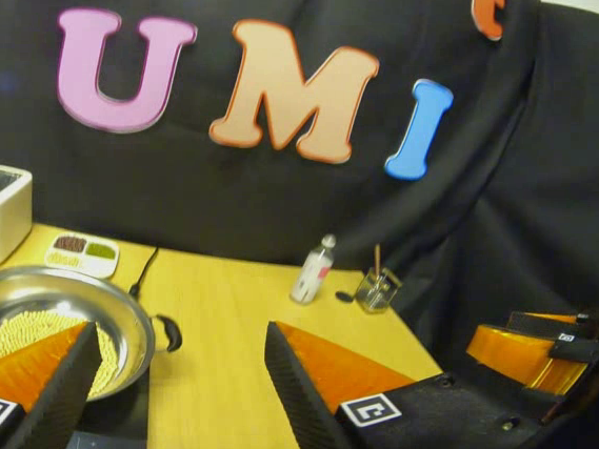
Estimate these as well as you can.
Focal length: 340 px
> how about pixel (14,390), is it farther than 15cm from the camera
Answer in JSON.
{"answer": false}
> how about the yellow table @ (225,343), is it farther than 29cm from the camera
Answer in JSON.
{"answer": true}
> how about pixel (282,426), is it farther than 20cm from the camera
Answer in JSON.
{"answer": true}
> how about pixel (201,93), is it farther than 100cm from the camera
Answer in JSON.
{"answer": false}
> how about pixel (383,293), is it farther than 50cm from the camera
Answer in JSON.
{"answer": true}
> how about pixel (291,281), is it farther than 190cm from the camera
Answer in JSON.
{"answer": false}
